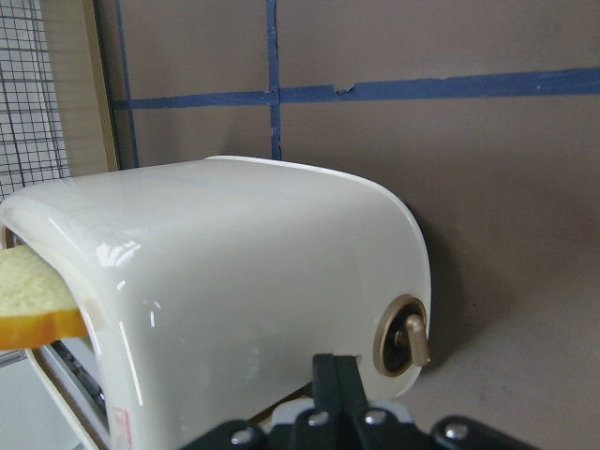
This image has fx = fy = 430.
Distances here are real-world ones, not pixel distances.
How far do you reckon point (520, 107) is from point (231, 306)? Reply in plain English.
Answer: A string stretched from point (520, 107) to point (231, 306) would measure 0.148m.
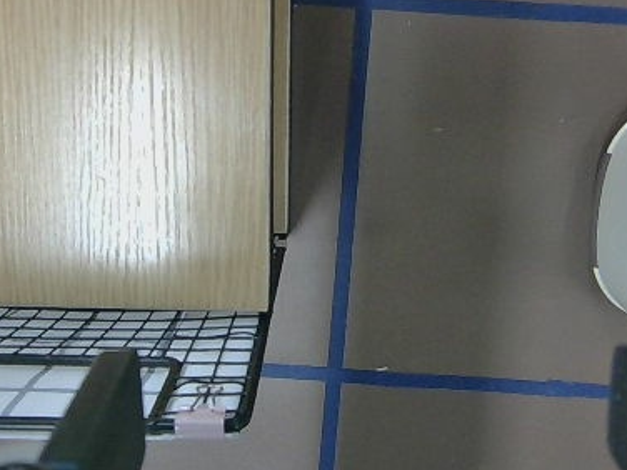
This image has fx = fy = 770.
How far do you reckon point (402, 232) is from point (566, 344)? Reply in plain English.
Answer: A string stretched from point (402, 232) to point (566, 344) would measure 0.126m.
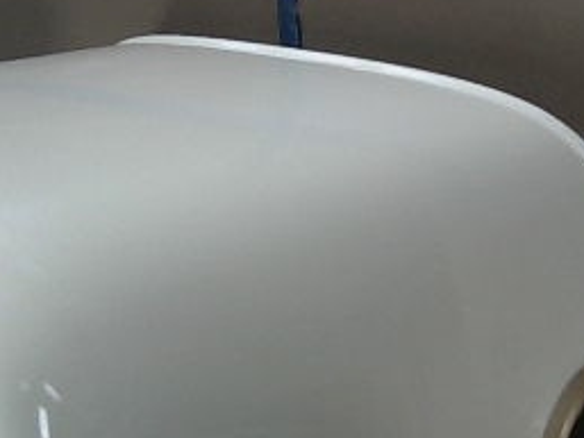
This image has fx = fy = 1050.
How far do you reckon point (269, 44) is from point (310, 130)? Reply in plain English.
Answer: A string stretched from point (269, 44) to point (310, 130) would measure 0.119m.
